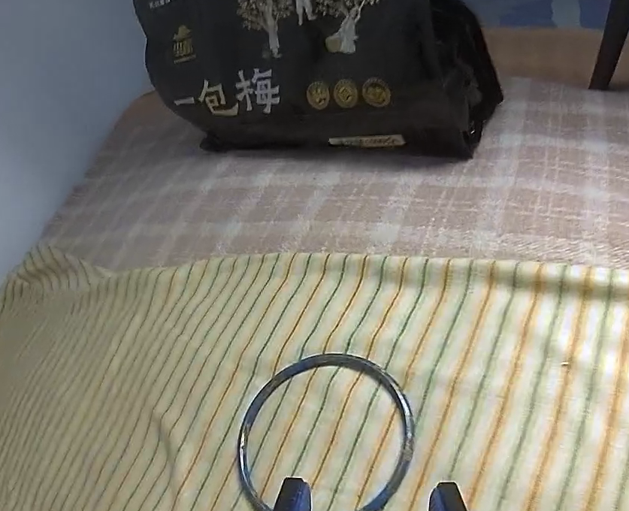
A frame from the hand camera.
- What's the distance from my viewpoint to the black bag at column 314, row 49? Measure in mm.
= 239
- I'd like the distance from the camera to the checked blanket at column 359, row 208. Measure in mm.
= 239
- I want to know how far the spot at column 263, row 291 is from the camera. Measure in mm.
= 224
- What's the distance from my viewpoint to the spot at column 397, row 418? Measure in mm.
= 153
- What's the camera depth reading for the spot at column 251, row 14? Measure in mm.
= 252
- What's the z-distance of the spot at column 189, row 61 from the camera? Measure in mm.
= 305
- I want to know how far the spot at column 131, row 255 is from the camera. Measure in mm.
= 307
